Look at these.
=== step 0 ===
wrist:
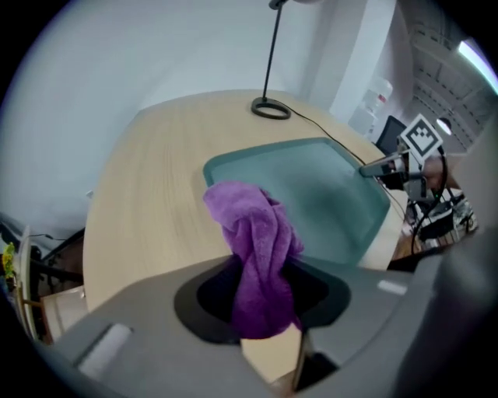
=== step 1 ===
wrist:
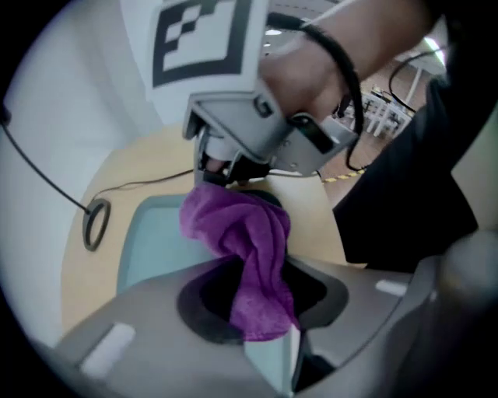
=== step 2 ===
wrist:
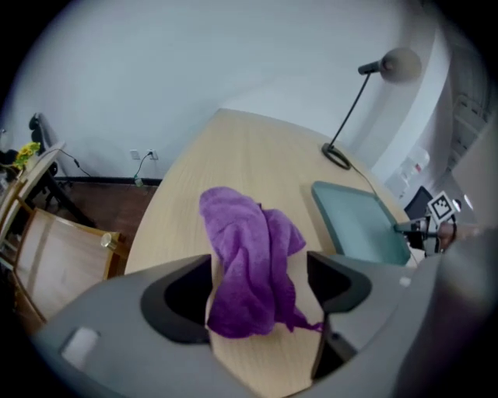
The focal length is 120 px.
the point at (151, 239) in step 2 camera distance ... 11.3 centimeters
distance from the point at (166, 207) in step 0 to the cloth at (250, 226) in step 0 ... 12.4 centimeters
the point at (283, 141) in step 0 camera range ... 24.4 centimeters
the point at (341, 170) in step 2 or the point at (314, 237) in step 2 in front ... the point at (314, 237) in step 2
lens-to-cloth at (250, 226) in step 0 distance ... 10.5 centimeters
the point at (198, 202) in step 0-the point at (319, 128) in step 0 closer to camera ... the point at (198, 202) in step 0
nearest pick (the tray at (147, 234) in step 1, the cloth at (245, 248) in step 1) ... the cloth
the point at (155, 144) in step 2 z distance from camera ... 66.3 centimeters
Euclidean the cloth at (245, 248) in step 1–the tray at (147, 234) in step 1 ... 17.5 centimeters
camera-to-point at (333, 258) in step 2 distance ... 6.2 centimeters
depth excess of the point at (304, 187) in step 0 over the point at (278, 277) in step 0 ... 9.6 centimeters
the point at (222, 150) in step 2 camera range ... 26.6 centimeters
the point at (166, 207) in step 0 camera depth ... 14.1 centimeters
